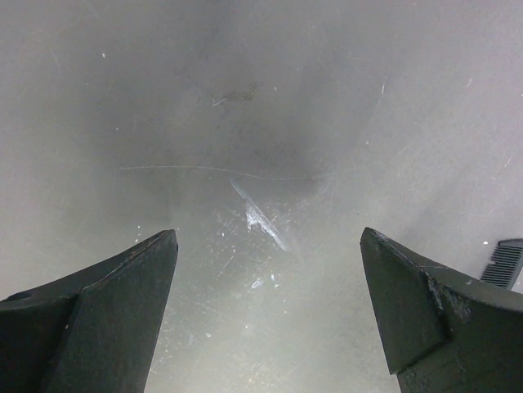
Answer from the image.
<question>the black comb less than 10 centimeters from the end effector fingertips
(A) Yes
(B) No</question>
<answer>B</answer>
